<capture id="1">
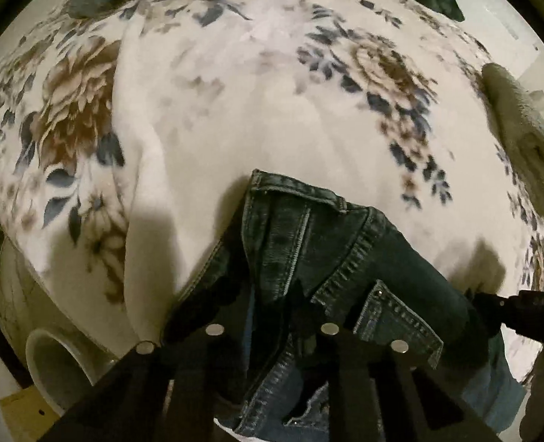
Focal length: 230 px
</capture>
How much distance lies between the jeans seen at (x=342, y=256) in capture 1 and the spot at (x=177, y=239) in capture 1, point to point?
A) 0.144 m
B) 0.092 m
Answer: B) 0.092 m
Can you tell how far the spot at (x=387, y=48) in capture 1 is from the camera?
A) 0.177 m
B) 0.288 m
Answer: A) 0.177 m
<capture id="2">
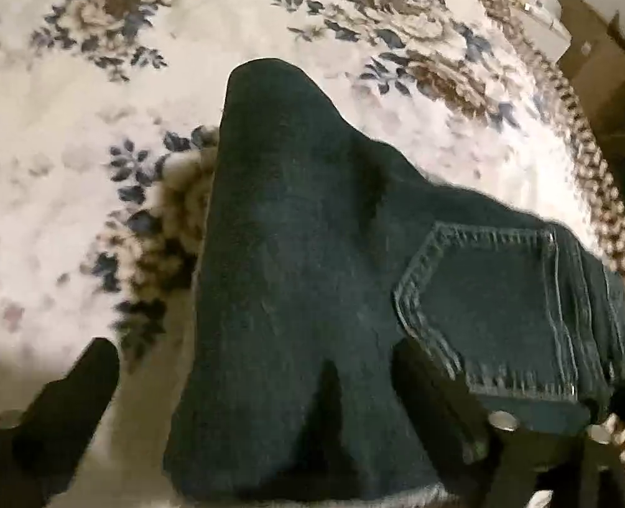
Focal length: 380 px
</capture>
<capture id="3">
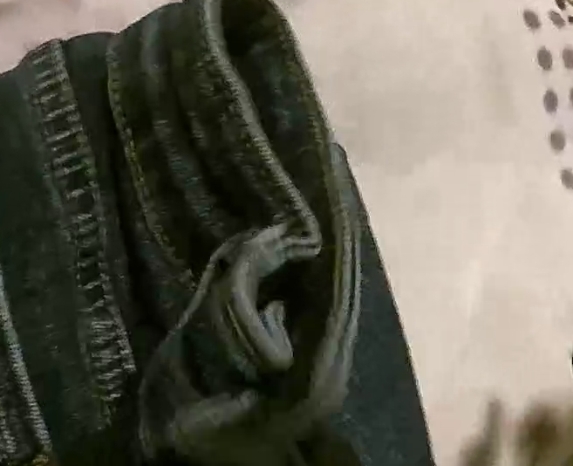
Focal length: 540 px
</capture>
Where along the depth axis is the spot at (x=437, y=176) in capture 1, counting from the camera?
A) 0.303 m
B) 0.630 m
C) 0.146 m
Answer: C) 0.146 m
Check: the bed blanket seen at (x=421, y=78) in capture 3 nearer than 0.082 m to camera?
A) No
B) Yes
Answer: A) No
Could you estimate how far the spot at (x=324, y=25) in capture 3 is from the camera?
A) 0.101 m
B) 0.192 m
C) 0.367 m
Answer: B) 0.192 m
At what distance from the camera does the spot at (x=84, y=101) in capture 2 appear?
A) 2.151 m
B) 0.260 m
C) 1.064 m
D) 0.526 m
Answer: B) 0.260 m
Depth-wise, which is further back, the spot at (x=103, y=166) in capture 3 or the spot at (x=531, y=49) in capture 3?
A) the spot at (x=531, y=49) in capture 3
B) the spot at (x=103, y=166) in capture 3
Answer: A) the spot at (x=531, y=49) in capture 3
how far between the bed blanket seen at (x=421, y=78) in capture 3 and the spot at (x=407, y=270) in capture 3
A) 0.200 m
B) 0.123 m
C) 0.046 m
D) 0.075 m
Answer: D) 0.075 m
